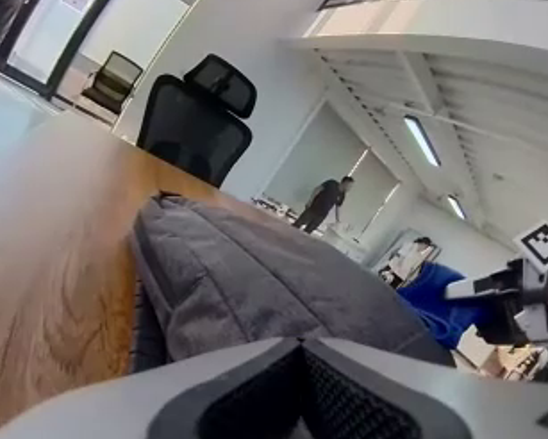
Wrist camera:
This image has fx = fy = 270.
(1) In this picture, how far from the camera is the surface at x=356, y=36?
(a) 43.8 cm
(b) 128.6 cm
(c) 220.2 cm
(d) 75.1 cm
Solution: c
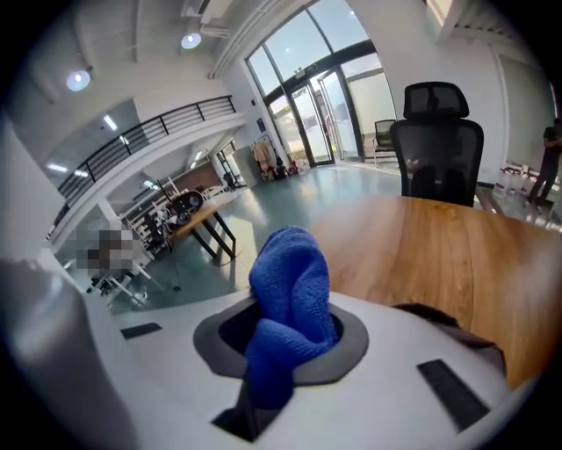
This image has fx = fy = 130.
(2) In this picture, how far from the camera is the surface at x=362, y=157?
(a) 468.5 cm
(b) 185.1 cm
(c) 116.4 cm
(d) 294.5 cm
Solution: d
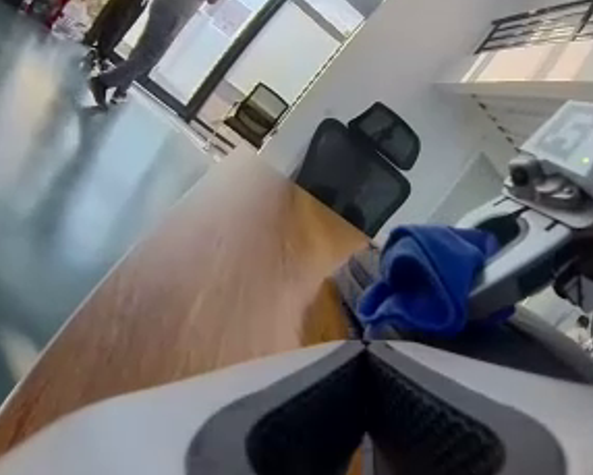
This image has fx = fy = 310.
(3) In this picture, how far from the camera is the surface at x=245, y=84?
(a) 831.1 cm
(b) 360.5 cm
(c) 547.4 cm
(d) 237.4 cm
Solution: b
